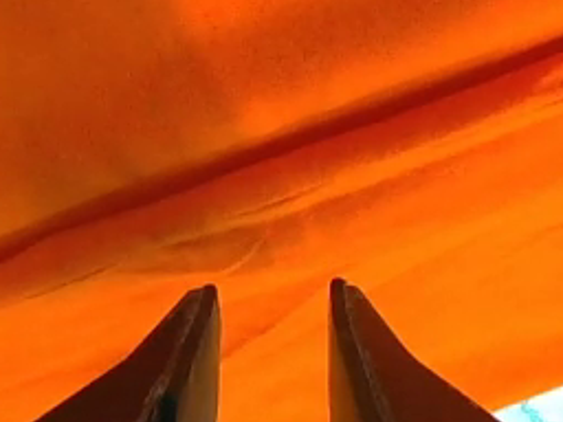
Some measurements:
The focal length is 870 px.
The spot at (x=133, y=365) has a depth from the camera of 0.10 m.
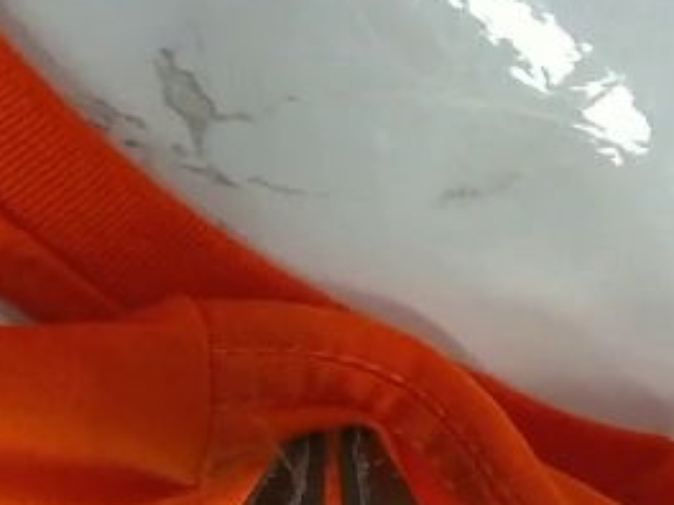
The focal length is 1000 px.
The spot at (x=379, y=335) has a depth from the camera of 0.14 m.
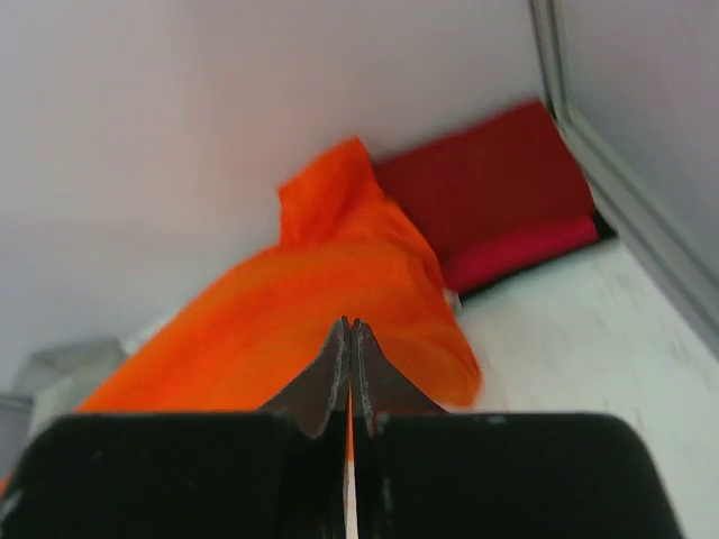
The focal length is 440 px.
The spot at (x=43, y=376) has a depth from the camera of 0.86 m.
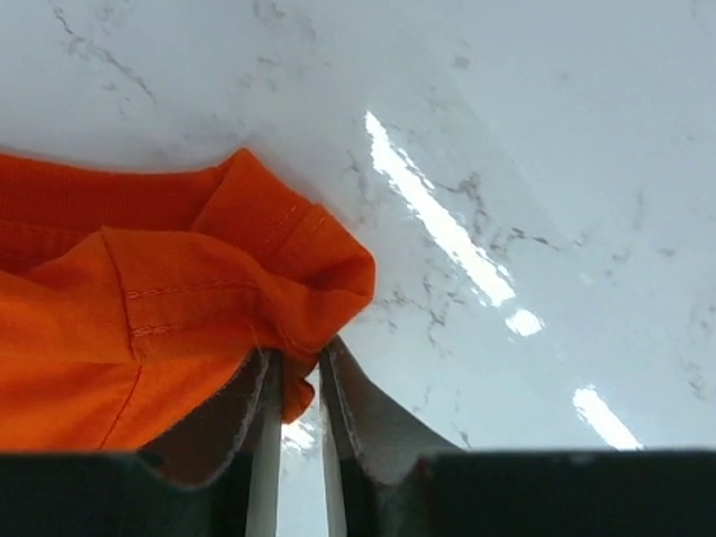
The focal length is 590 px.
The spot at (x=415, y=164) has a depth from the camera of 0.15 m.
